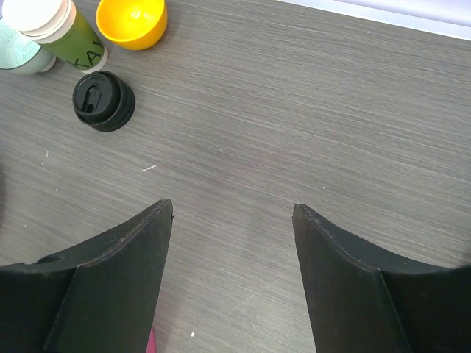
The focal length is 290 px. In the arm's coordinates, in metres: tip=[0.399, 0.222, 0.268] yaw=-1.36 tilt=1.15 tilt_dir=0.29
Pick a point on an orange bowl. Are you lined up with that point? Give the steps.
Orange bowl: pixel (133, 23)
Where the gripper would land if lowered straight down: (266, 238)
Error right in the image ≈ -0.207 m
Error up in the image ≈ 0.340 m
Image right, in the arm's axes = (cos(yaw), sin(yaw)) = (cos(-1.36), sin(-1.36)) = (0.209, -0.978)
Image up, in the arm's axes = (-sin(yaw), cos(yaw)) = (0.978, 0.209)
Move = error right * image right + error up * image up = -0.207 * (0.209, -0.978) + 0.340 * (0.978, 0.209) = (0.289, 0.274) m
Goal = tip + move = (0.399, 0.222) + (0.289, 0.274) = (0.688, 0.496) m
Length of the move = sqrt(0.289^2 + 0.274^2) = 0.398 m
Lined up (within 0.02 m)? 0.398 >= 0.02, so no
